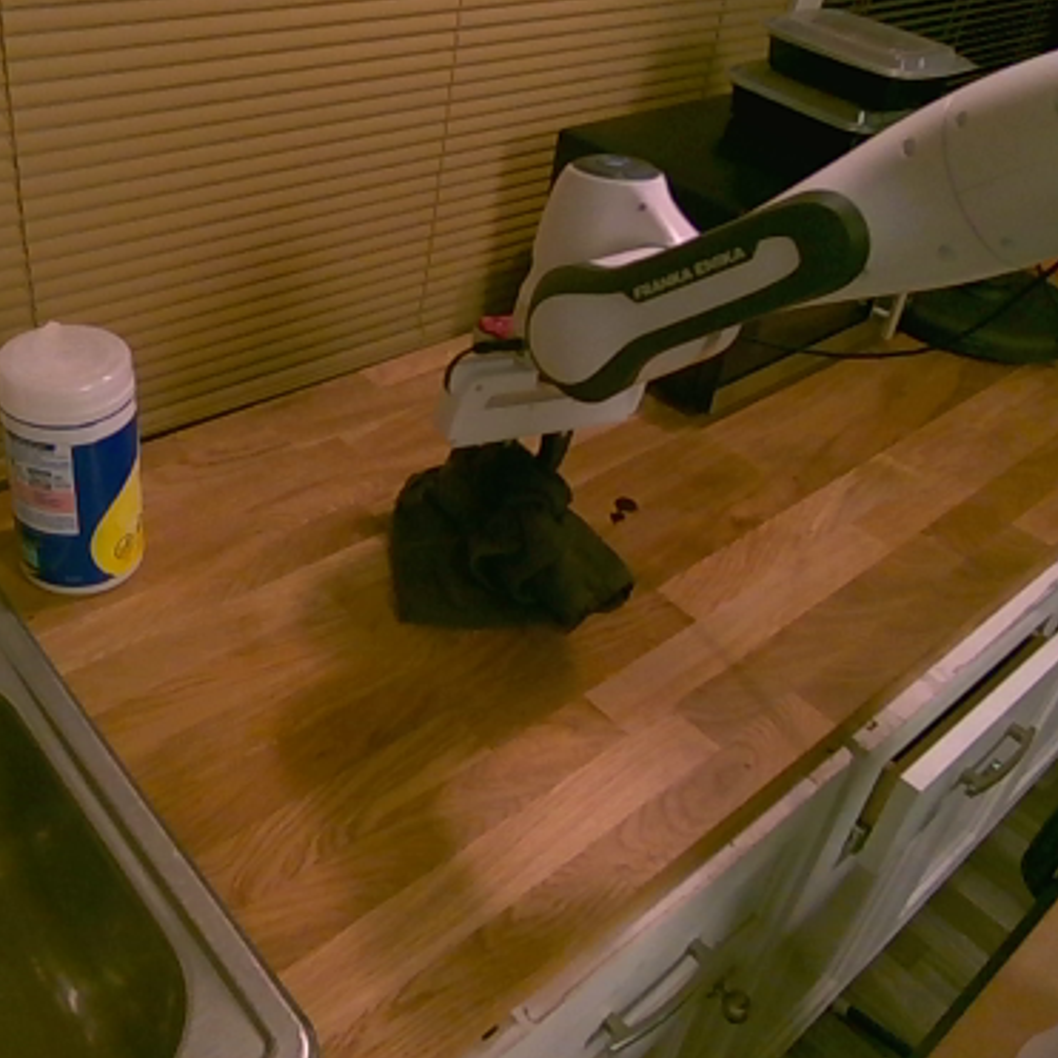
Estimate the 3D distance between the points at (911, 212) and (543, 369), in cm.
26.7
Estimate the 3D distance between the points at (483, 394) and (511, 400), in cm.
3.4
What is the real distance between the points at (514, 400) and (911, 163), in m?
0.40
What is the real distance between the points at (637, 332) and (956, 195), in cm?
20.6
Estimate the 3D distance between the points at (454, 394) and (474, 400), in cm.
2.0
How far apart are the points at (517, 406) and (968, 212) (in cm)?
41.6
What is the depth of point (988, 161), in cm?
61.0
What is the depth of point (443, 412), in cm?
97.8
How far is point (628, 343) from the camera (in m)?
0.76
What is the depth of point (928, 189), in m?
0.63
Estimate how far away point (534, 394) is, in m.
0.98
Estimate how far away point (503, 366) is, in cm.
94.8
